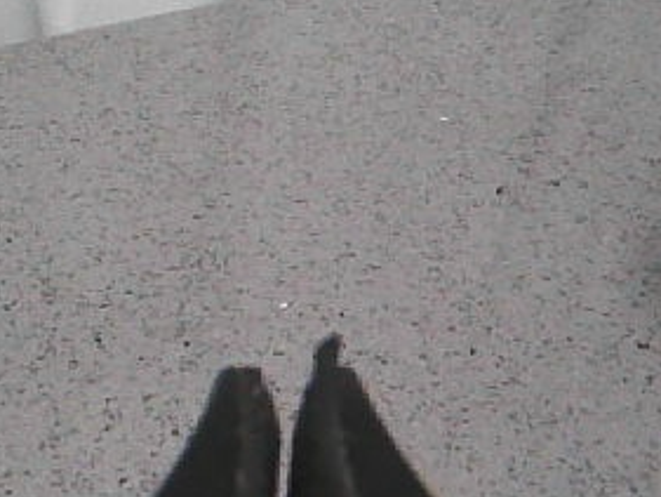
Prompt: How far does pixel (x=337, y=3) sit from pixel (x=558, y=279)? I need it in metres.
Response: 0.20 metres.

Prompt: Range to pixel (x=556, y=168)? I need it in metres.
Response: 0.48 metres.

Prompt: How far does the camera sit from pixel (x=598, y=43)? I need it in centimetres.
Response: 55 centimetres.

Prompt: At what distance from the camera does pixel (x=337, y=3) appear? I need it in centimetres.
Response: 56 centimetres.

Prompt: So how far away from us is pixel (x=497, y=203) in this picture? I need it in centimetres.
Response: 46 centimetres.

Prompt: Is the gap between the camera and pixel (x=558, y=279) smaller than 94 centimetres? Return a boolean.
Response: True

